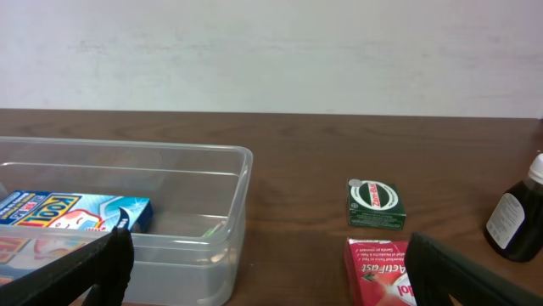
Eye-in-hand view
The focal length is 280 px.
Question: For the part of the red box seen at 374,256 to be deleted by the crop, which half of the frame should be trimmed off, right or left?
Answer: right

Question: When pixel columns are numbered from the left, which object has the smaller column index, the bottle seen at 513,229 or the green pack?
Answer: the green pack

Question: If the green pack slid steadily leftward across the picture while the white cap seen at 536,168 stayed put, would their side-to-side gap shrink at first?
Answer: no

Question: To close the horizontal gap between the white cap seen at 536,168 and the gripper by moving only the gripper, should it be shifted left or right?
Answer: right

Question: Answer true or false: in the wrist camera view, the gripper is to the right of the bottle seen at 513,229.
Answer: false

